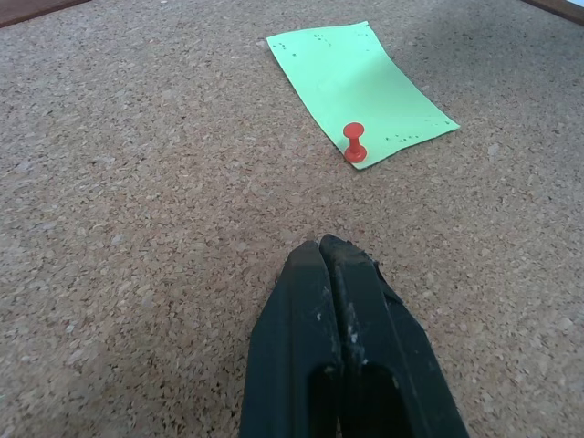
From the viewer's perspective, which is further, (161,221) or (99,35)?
(99,35)

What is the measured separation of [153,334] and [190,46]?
127mm

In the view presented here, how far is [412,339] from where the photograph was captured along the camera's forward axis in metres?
0.064

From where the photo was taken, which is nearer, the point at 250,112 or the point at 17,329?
the point at 17,329

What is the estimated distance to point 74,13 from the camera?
0.164 meters

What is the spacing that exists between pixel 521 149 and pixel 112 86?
16.2cm

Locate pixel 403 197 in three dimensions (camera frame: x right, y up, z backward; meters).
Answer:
(0.038, 0.008, -0.121)

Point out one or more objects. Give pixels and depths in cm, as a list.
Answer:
- thin lime-green note [360, 87]: 15.3 cm

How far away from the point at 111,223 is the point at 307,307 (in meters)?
0.069

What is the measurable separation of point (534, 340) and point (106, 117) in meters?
0.154

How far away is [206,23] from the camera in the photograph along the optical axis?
0.556 feet

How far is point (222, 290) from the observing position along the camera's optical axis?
0.318 feet

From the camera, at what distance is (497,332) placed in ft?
0.320

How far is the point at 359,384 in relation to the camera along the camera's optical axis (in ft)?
0.190

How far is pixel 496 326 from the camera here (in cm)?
9.9

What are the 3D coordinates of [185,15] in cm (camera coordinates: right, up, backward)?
(-5.1, 9.9, -17.1)

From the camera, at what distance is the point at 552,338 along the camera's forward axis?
98 millimetres

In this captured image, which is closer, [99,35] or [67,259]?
[67,259]
